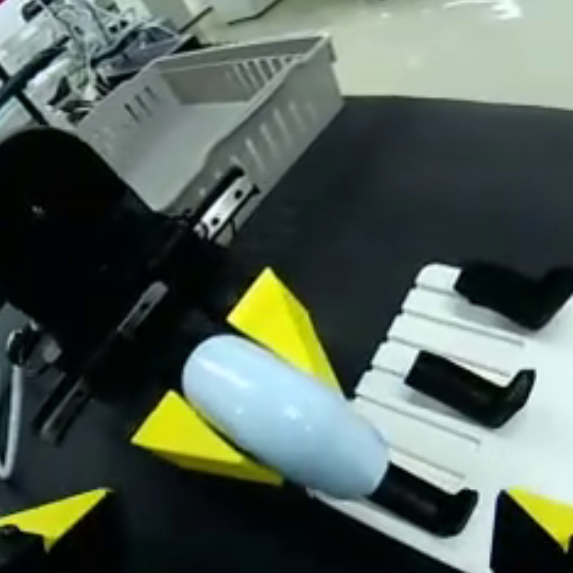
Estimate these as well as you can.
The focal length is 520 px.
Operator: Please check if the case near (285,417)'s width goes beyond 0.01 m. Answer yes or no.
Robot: yes
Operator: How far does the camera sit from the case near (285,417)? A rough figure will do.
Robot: 12 cm
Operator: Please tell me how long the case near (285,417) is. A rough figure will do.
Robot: 6 cm
